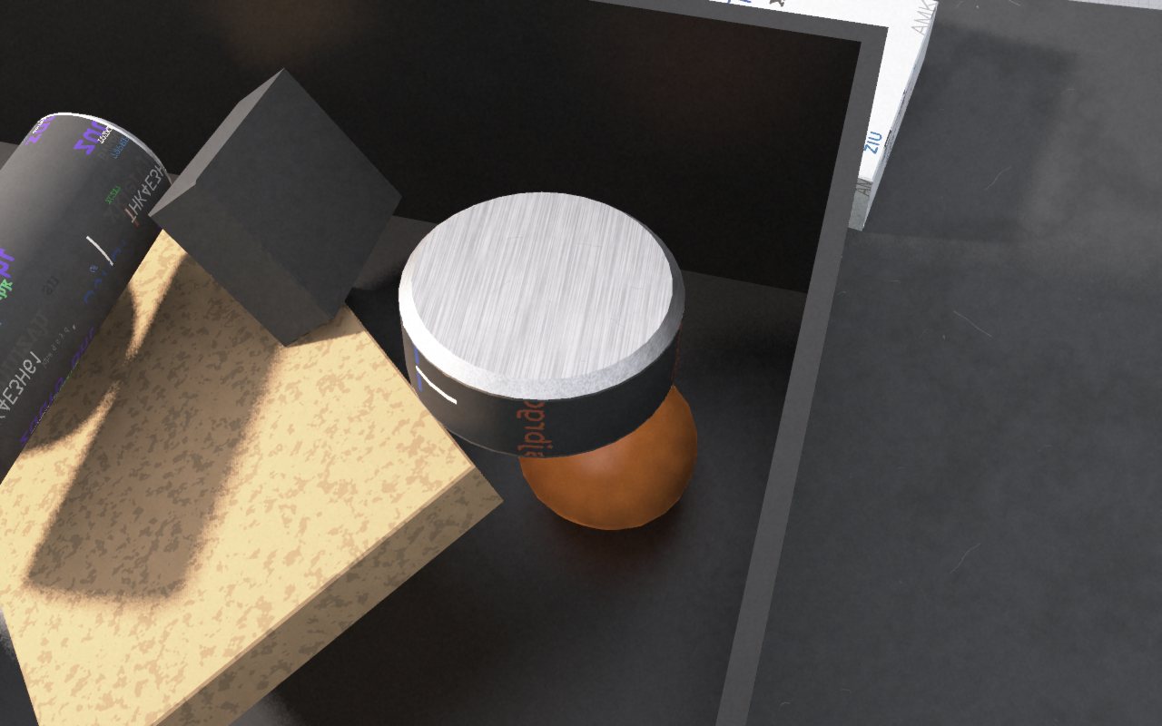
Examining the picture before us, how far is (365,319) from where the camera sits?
564mm

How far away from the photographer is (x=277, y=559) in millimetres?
377

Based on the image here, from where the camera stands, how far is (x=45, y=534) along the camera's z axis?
1.388 ft

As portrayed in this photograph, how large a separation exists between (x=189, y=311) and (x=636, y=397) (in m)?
0.184

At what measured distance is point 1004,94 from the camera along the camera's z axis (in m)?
0.590

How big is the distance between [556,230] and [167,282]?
169mm

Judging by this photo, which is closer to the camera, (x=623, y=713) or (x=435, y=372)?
(x=435, y=372)

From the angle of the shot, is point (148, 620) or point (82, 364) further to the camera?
point (82, 364)

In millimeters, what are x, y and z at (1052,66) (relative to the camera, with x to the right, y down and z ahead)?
(216, -136, 595)

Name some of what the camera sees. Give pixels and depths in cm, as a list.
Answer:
- box (280, 209): 41.9 cm

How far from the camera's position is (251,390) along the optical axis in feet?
1.400

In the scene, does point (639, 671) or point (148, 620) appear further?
point (639, 671)

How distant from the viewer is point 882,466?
1.707 feet

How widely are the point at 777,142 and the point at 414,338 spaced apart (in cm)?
16.3

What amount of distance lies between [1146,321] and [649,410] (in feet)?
0.866

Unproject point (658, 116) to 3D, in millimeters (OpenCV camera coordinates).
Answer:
(28, -88, 464)

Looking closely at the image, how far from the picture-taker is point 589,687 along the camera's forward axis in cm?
49.0

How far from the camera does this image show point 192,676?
363 mm
